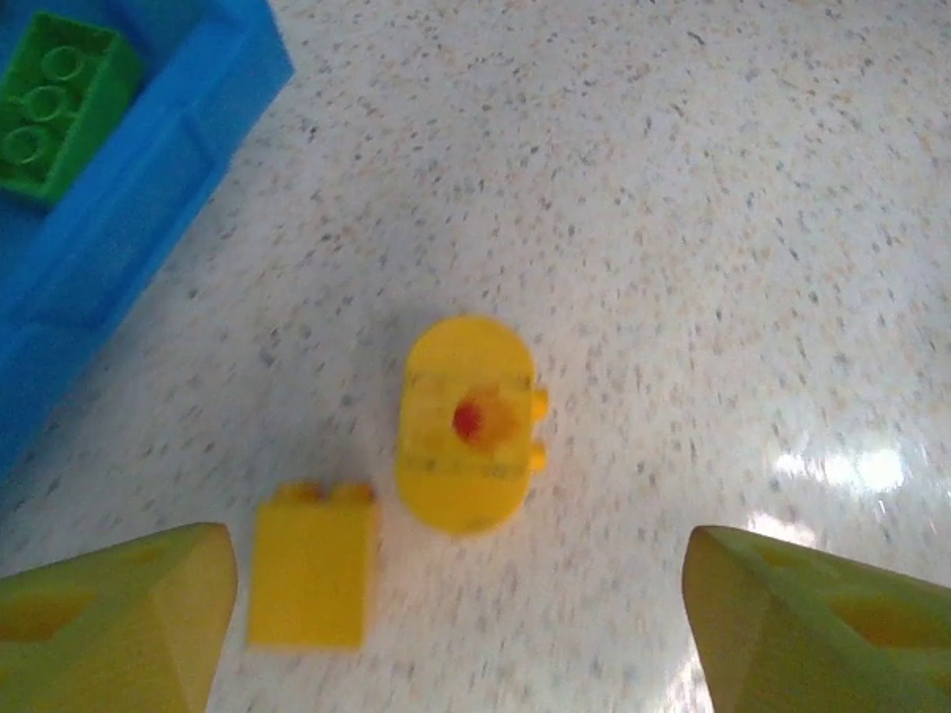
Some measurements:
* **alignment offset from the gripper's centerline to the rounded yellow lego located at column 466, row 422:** Right by 3 mm, then down by 28 mm.
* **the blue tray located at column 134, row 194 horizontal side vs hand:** Left.
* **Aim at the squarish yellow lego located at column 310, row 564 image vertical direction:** Down.
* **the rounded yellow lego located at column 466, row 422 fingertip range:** 81 mm.
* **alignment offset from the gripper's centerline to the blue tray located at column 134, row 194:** Left by 90 mm, then up by 30 mm.
